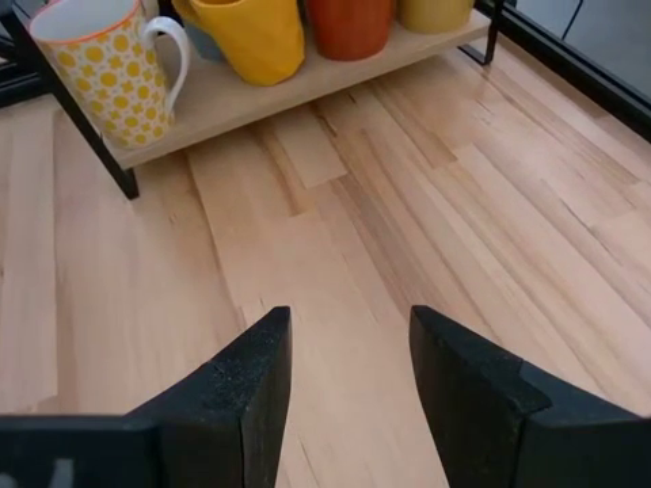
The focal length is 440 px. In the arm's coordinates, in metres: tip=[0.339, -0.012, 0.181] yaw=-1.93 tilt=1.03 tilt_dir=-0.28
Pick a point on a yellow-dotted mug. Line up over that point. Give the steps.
Yellow-dotted mug: at (107, 31)
Where the gripper would land: (376, 478)
Offset right in the picture ≈ -0.162 m
Offset up in the picture ≈ 0.255 m
Picture right, in the arm's axes = (cos(yaw), sin(yaw)) = (cos(-1.93), sin(-1.93)) = (-0.352, -0.936)
Picture up, in the arm's axes = (-sin(yaw), cos(yaw)) = (0.936, -0.352)
Move = offset right × picture right + offset up × picture up = -0.162 × (-0.352, -0.936) + 0.255 × (0.936, -0.352) = (0.296, 0.062) m
New position = tip + move = (0.339, -0.012) + (0.296, 0.062) = (0.635, 0.050) m
Length of the move = √(0.296² + 0.062²) = 0.302 m
Lined up before the move (within 0.02 m)? 0.302 ≥ 0.02, so no
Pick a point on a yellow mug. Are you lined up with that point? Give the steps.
Yellow mug: at (252, 26)
Where the gripper would land: (376, 478)
Offset right in the picture ≈ -0.070 m
Offset up in the picture ≈ 0.306 m
Picture right, in the arm's axes = (cos(yaw), sin(yaw)) = (cos(-1.93), sin(-1.93)) = (-0.352, -0.936)
Picture up, in the arm's axes = (-sin(yaw), cos(yaw)) = (0.936, -0.352)
Move = offset right × picture right + offset up × picture up = -0.070 × (-0.352, -0.936) + 0.306 × (0.936, -0.352) = (0.311, -0.042) m
New position = tip + move = (0.339, -0.012) + (0.311, -0.042) = (0.650, -0.054) m
Length of the move = √(0.311² + (-0.042)²) = 0.314 m
Lined up (within 0.02 m)? 0.314 ≥ 0.02, so no
